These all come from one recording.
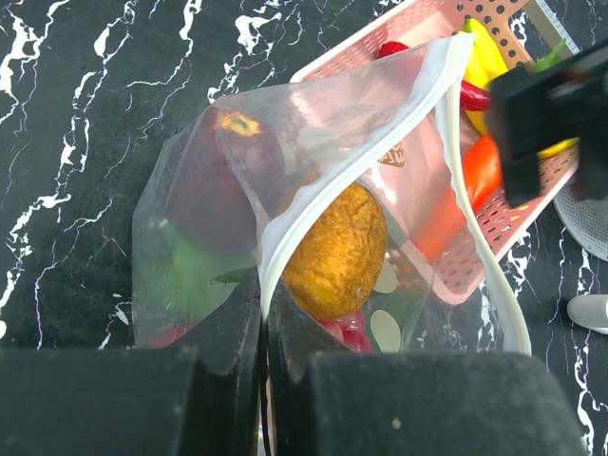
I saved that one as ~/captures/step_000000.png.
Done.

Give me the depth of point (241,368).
0.068 m
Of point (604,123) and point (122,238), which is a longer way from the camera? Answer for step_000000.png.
point (122,238)
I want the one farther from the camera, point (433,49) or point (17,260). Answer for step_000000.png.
point (17,260)
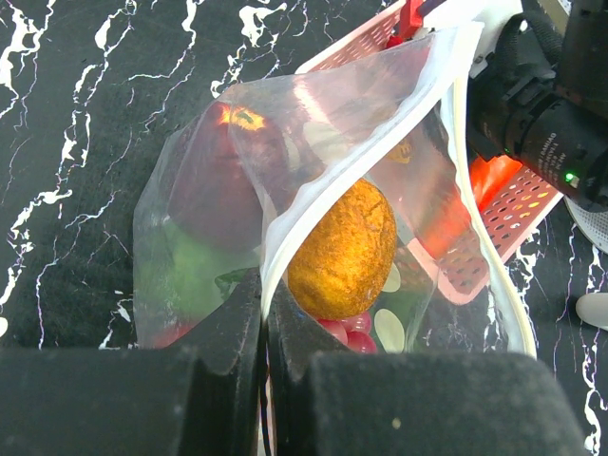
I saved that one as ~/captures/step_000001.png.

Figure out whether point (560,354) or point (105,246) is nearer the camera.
point (105,246)
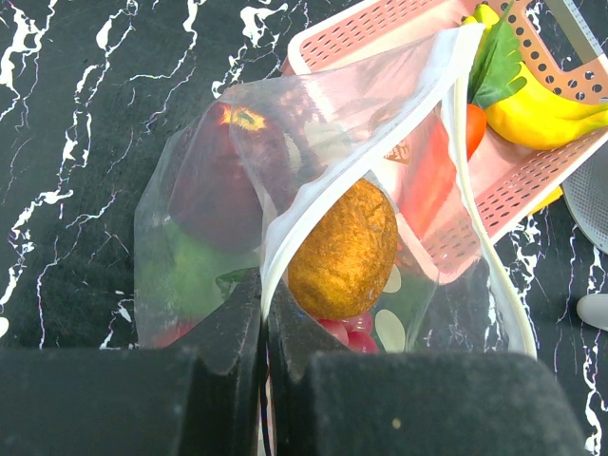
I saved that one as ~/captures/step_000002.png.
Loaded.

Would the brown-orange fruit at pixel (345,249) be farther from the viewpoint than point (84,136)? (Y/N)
N
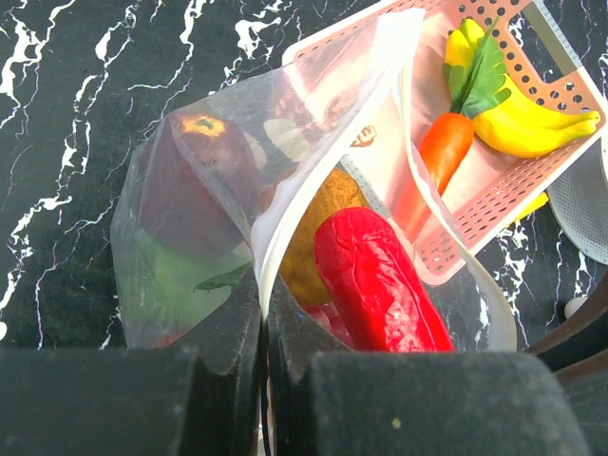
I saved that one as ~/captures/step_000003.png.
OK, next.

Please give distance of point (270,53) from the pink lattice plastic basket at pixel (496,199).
0.257 m
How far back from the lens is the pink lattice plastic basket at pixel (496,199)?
0.409 m
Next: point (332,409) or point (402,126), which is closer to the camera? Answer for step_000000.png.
point (332,409)
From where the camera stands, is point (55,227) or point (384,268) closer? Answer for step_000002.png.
point (384,268)
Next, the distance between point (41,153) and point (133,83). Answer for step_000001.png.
0.090 m
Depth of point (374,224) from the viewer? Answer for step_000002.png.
0.175 m
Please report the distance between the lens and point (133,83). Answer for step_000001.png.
0.322 m
